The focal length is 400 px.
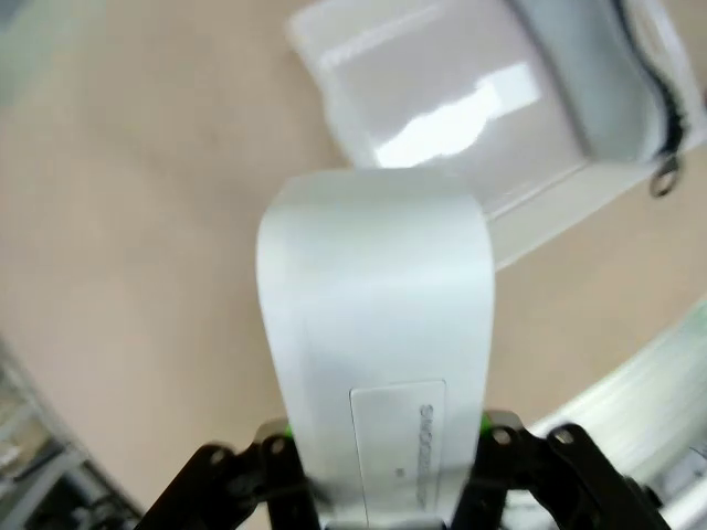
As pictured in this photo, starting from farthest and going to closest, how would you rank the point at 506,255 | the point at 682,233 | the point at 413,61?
the point at 682,233 → the point at 413,61 → the point at 506,255

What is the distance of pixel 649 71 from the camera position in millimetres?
213

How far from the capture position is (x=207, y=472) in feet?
0.295

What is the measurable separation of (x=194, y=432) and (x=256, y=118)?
12.65 inches

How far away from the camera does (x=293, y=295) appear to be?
75 mm

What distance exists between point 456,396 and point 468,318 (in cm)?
2.0

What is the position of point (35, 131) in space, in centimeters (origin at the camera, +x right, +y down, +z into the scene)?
(-32.3, -14.1, 29.7)

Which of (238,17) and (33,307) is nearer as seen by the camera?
(238,17)

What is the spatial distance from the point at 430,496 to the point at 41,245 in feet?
1.391

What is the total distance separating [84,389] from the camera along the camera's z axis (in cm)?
36.9

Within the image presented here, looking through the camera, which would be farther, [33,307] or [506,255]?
[33,307]

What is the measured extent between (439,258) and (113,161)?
34.7 centimetres

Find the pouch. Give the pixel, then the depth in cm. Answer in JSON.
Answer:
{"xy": [580, 66], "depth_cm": 26.0}

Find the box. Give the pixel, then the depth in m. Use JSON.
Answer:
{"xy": [376, 310], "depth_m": 0.075}

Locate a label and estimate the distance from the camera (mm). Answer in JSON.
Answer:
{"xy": [398, 424], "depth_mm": 86}

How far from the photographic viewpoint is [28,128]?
11.64 inches

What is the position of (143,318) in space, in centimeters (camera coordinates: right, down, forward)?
(-20.3, 4.6, 34.9)

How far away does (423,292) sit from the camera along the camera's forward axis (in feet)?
0.242

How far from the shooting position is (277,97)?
30.5 cm

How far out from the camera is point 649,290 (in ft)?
1.161
